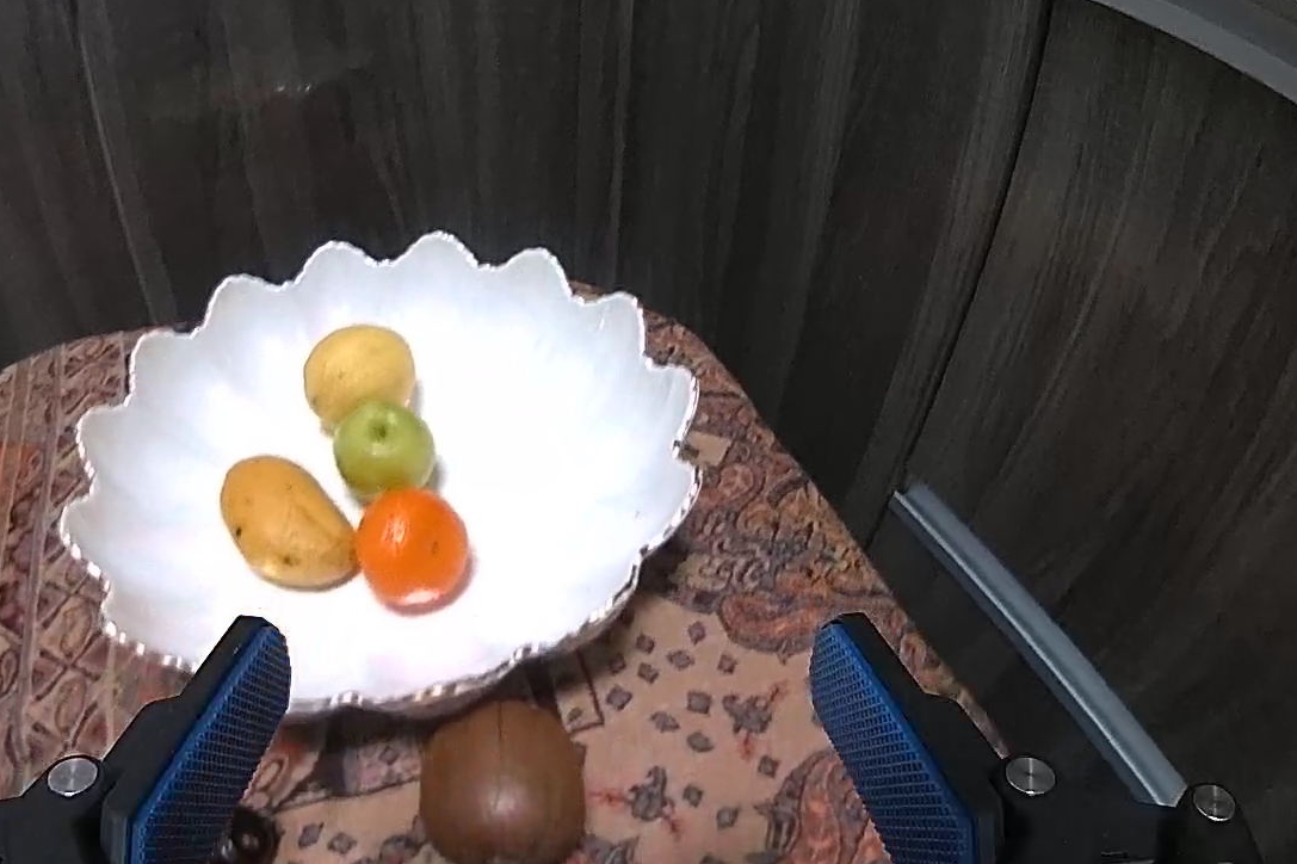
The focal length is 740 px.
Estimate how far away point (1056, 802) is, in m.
0.060
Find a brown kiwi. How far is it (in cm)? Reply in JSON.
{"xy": [501, 777], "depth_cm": 21.1}
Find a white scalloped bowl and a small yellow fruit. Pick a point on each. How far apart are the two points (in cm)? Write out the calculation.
White scalloped bowl: pixel (568, 476), depth ≈ 35.4 cm
Small yellow fruit: pixel (362, 363), depth ≈ 35.2 cm
Gap across the image ≈ 11.5 cm
Depth gap = 35.4 − 35.2 = 0.2 cm
Total distance = √(gap across the image² + depth gap²) = √(11.5² + 0.2²) = 11.5 cm
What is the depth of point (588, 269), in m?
0.733
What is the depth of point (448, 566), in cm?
29.4
